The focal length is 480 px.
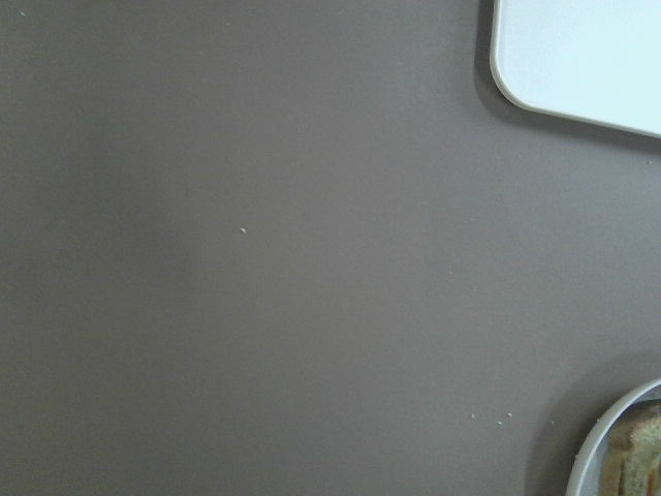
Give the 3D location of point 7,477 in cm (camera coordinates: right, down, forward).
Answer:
(-16.7, 11.8, 24.7)

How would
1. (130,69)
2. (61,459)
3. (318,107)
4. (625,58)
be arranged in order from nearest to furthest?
(61,459), (130,69), (318,107), (625,58)

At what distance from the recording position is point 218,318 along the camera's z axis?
27.8 centimetres

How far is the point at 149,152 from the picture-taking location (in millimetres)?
274

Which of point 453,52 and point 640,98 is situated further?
point 640,98

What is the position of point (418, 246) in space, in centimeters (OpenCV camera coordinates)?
(5.8, -0.3, 31.5)

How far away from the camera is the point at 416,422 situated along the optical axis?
30.8 centimetres

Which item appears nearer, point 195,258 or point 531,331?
point 195,258

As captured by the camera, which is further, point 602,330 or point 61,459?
point 602,330

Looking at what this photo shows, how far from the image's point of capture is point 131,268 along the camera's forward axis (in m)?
0.268

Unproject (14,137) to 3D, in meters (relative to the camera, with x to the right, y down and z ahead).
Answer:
(-0.170, -0.061, 0.257)

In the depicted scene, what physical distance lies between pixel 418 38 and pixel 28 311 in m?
0.288

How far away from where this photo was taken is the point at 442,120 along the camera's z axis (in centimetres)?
32.3

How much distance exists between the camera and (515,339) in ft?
1.080

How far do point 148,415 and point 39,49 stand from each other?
0.210m

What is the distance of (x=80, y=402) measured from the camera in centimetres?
25.7

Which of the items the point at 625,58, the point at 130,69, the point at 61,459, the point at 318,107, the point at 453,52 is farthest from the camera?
the point at 625,58

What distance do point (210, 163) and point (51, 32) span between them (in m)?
0.111

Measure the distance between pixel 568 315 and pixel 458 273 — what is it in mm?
91

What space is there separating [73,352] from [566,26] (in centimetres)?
39.1

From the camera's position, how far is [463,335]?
0.320 metres

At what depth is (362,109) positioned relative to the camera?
1.012 feet

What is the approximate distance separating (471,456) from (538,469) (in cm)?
5.2
